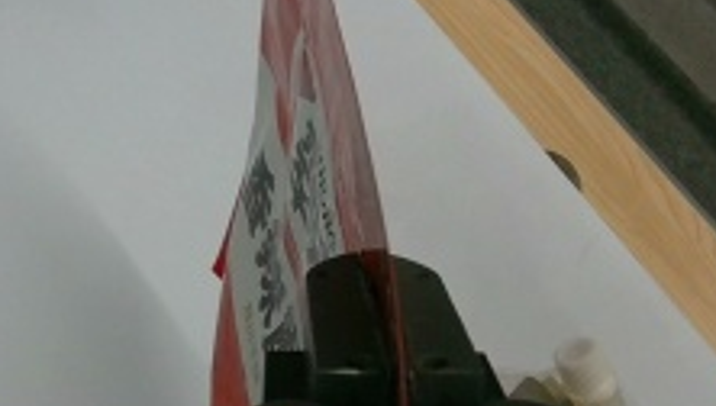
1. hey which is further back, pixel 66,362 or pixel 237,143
Pixel 237,143 is further.
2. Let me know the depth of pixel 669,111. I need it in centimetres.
It's 141.8 cm away.
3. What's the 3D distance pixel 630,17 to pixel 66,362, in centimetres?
Roughly 141.6 cm in a straight line.
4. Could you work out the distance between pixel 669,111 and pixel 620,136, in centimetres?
Approximately 96.7 cm.
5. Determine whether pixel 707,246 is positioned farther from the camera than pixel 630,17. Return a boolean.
False
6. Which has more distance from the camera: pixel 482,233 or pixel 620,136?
Pixel 620,136 is further away.
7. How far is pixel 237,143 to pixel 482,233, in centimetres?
Approximately 16.4 cm.
